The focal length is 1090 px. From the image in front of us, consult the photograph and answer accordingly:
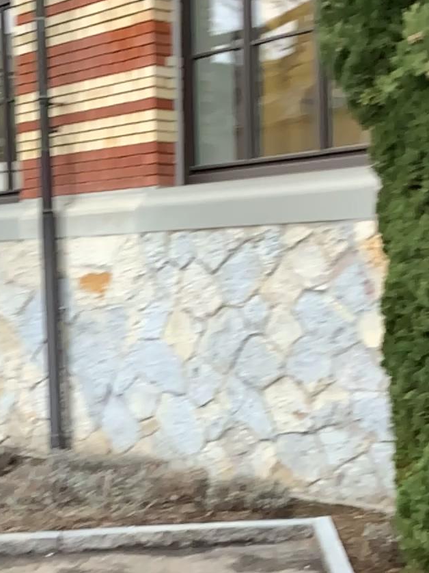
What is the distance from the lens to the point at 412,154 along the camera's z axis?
140 inches

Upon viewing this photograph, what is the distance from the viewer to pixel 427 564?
12.3 ft

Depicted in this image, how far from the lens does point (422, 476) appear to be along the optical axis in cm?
367

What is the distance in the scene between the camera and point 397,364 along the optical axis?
12.5 ft
